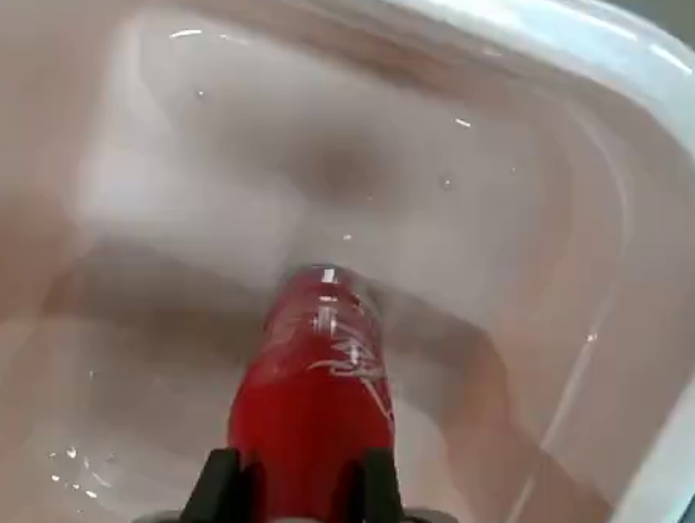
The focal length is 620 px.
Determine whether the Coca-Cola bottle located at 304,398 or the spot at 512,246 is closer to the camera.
Coca-Cola bottle located at 304,398
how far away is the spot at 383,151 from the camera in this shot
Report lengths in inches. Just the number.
10
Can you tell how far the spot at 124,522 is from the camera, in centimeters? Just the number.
33
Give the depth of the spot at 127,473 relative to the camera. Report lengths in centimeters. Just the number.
33
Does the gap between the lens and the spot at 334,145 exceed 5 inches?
Yes.
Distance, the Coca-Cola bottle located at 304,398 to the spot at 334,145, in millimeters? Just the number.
132
